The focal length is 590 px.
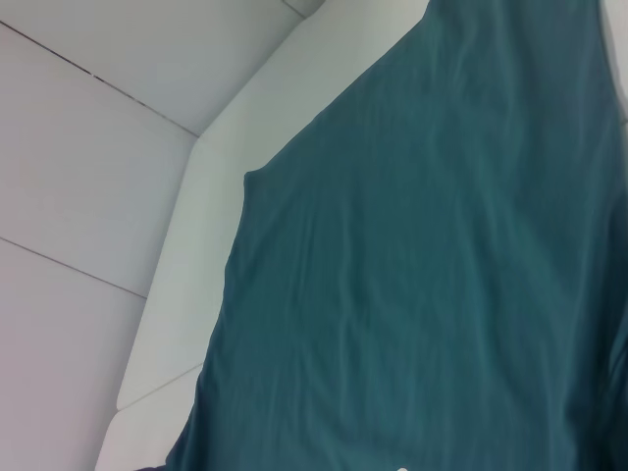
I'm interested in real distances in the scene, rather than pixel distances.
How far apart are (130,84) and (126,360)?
0.538 m

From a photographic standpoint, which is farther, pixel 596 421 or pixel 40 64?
pixel 40 64

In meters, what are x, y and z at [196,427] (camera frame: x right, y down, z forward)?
(-0.131, 0.201, 0.636)

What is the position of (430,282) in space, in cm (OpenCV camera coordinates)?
(8.3, 3.2, 44.4)

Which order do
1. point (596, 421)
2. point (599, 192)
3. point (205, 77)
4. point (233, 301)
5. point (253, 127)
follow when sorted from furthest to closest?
1. point (205, 77)
2. point (253, 127)
3. point (233, 301)
4. point (599, 192)
5. point (596, 421)

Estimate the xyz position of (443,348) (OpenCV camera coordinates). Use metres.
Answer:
(0.083, 0.074, 0.402)

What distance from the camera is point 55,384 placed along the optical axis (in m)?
0.954

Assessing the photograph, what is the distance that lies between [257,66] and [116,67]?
0.273 meters

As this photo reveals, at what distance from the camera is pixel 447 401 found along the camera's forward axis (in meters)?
0.378

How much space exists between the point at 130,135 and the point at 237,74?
0.255 metres

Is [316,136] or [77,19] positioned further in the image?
[77,19]

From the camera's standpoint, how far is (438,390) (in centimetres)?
38.9

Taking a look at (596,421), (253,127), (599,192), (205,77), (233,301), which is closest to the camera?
(596,421)

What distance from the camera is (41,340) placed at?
0.965 meters

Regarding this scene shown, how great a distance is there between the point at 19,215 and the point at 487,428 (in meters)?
0.914

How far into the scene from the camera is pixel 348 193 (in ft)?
2.004

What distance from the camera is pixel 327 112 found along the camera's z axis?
756mm

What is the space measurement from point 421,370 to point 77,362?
2.457ft

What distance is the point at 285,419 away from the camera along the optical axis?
524 mm

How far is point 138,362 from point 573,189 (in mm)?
764

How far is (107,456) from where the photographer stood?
872 millimetres

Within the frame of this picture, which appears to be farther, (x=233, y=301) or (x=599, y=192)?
(x=233, y=301)

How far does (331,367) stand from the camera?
19.71 inches
